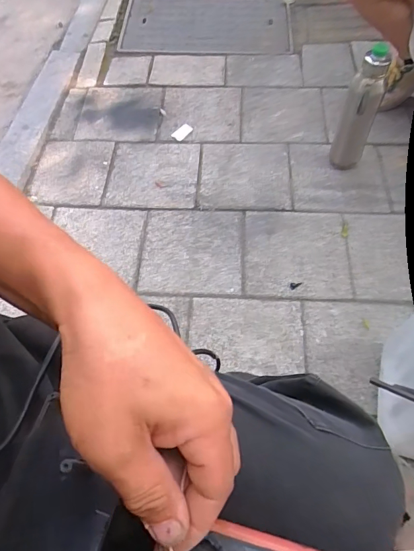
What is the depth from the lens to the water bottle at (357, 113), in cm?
94.4
